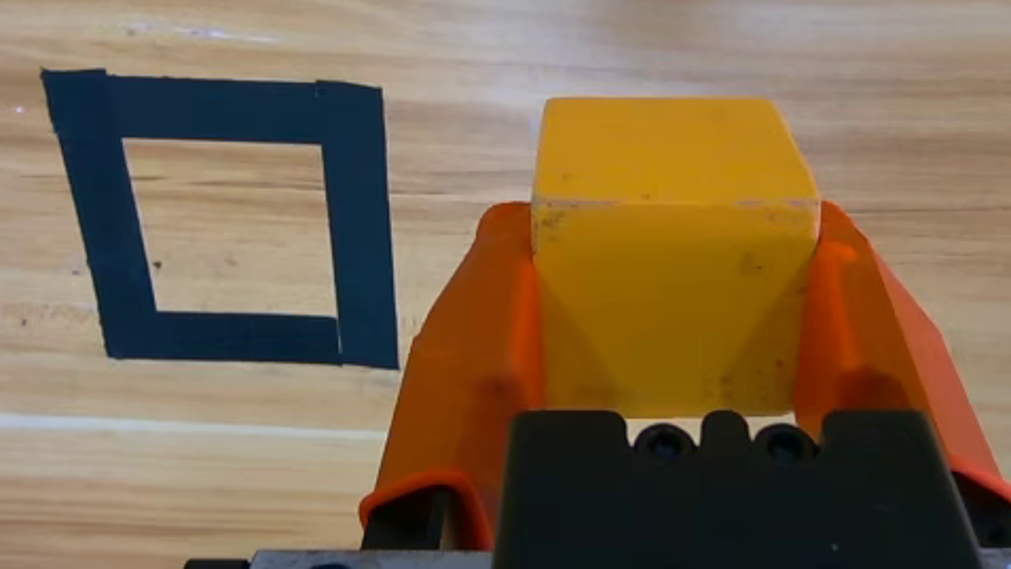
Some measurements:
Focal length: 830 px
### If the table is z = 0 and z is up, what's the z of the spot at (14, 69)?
The spot at (14, 69) is 0 mm above the table.

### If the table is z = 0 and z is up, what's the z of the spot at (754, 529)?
The spot at (754, 529) is 186 mm above the table.

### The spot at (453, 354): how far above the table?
Relative to the table, the height of the spot at (453, 354) is 151 mm.

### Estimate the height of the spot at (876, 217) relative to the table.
The spot at (876, 217) is 0 mm above the table.

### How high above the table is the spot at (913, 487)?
Measured up from the table, the spot at (913, 487) is at 182 mm.

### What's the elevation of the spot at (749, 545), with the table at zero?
The spot at (749, 545) is 187 mm above the table.

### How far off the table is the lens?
The lens's height over the table is 239 mm.

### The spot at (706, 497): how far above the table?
Measured up from the table, the spot at (706, 497) is at 183 mm.

